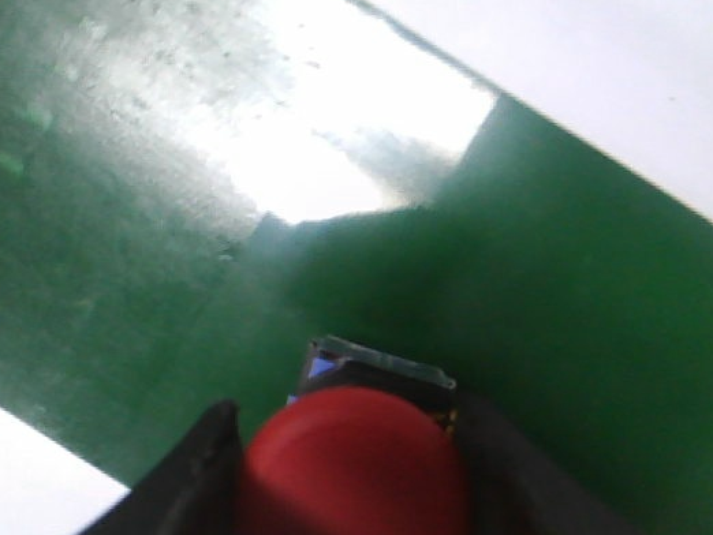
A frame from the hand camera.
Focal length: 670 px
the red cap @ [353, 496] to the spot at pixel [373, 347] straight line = 4 in.
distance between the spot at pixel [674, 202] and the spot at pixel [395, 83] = 3 in.
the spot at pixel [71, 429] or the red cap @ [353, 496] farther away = The spot at pixel [71, 429].
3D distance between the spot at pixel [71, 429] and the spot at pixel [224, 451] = 4 in.
